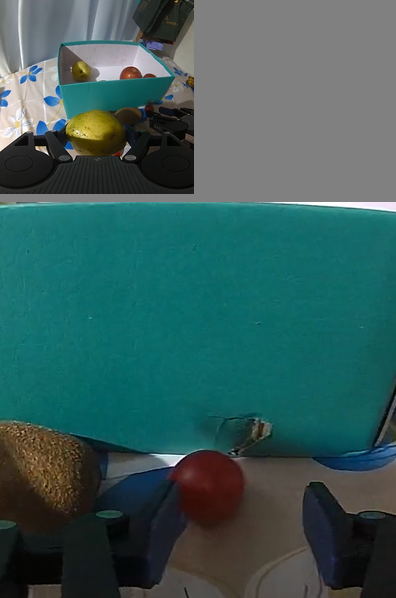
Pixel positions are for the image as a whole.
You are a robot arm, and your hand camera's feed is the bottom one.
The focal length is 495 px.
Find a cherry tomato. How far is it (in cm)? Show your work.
Position in the image: (210, 483)
Endpoints: (197, 451), (224, 521)
Size in pixels = sqrt((224 - 197)^2 + (521 - 451)^2) = 75 px
Real size: about 2.6 cm
Distance = focal length * real size / size in pixels = 495 * 2.6 / 75 = 17.2 cm
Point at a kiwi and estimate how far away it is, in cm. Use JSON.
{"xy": [12, 476], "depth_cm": 14.5}
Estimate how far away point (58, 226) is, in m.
0.124
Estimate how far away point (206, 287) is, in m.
0.140
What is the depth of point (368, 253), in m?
0.135
